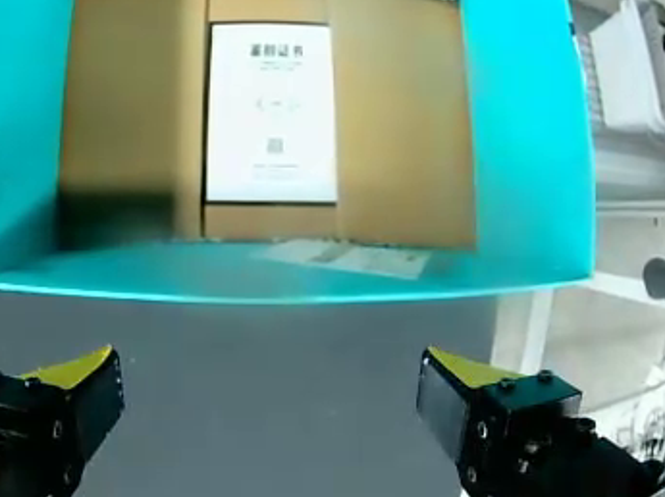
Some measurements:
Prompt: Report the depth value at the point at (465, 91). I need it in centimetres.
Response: 35.5 cm

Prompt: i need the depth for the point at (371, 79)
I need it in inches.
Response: 13.5 in

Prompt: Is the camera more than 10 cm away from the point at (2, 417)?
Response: nope

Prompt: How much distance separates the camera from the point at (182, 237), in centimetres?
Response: 32.8 cm

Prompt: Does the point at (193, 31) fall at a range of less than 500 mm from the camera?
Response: yep

